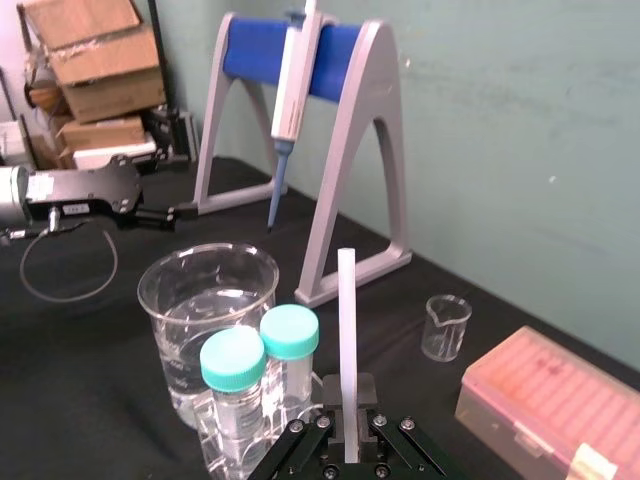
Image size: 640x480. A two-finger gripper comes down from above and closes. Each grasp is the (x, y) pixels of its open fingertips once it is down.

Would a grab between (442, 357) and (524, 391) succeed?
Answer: No

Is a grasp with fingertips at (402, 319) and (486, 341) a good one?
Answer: Yes

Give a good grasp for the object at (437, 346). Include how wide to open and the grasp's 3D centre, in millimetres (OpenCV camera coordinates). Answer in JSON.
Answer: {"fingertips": [[411, 324], [475, 342]], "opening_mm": 60, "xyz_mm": [112, 82, 372]}

